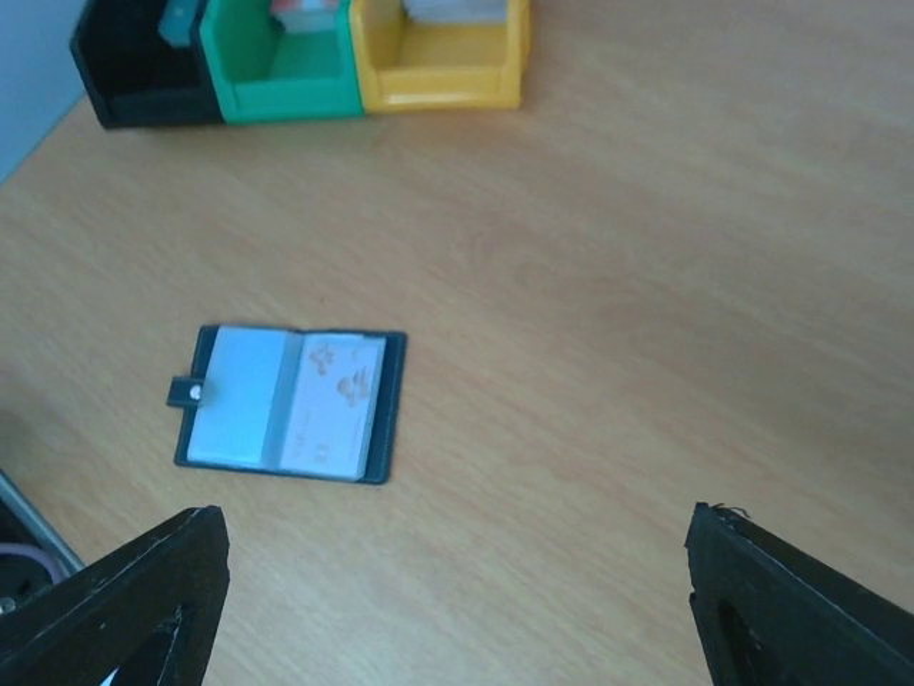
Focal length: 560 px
Q1. how far left or right do the fingers have to go to be in line with the pale credit card at (x=334, y=396)
No need to be exact. Say it as you would aloud.
A1. eight centimetres to the left

Q2. How far does the navy-blue bifold card holder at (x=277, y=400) sit from the gripper fingertips? No need to be exact. Say it as you would aloud.
A2. thirty-one centimetres

Q3. How deep is the pale credit card at (x=334, y=396) relative to the fingertips, in the gripper's pointing direction? No need to be exact. Say it as you would aloud.
A3. twenty-five centimetres

